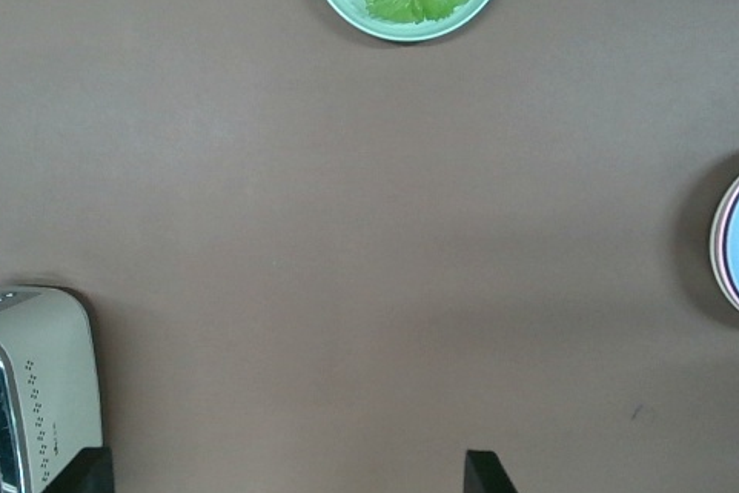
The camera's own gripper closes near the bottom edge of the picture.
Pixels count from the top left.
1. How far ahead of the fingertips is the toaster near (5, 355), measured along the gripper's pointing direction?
13 in
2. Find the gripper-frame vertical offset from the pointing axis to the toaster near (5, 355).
2 in down
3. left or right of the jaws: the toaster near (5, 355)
Left
